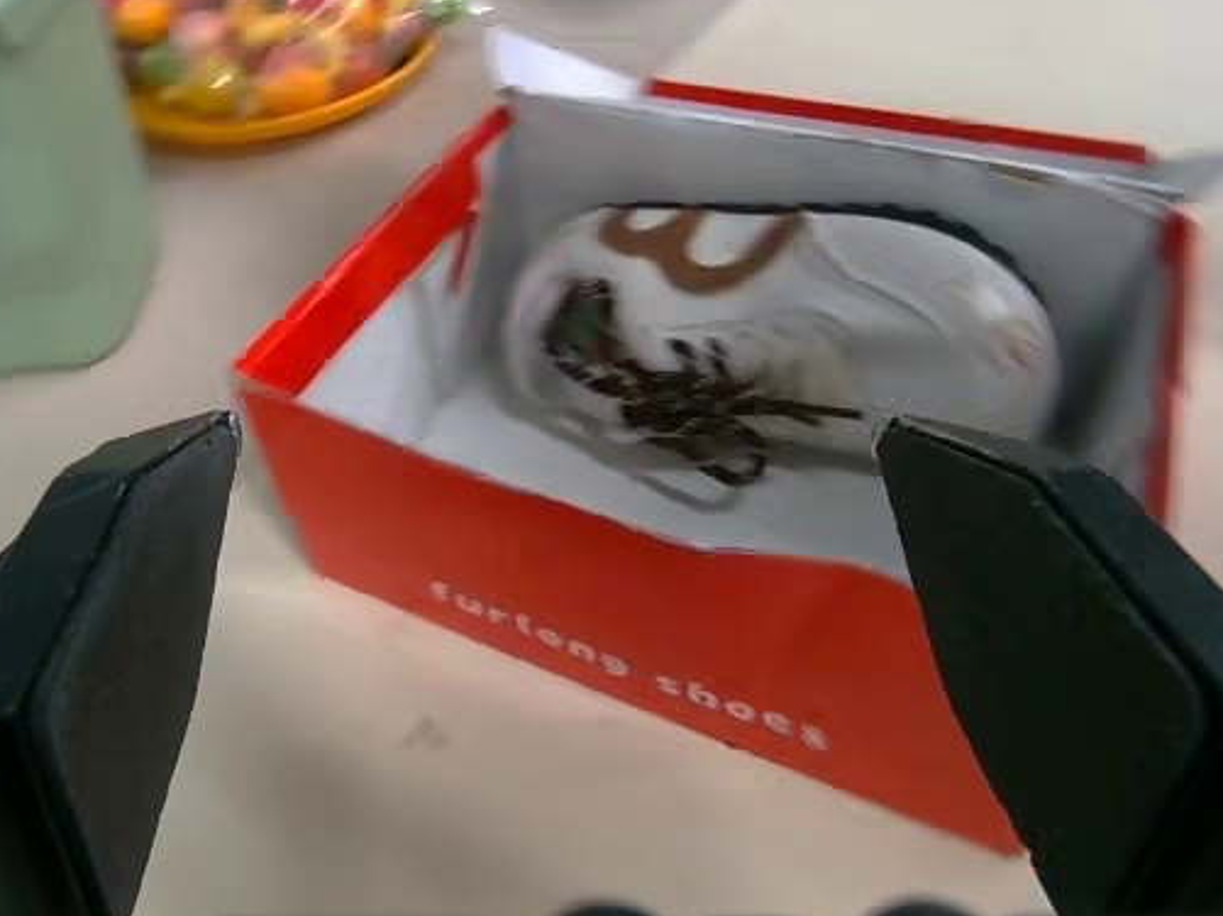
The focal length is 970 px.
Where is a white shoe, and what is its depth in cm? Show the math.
Location: (711, 335)
Endpoints: (504, 345), (1055, 345)
Apparent size = 1055 - 504 = 551 px
Real size ~ 15.1 cm
Depth = focal length * real size / apparent size = 970 * 15.1 / 551 = 26.6 cm
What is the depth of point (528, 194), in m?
0.326
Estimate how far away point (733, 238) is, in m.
0.280
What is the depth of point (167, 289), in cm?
40.1
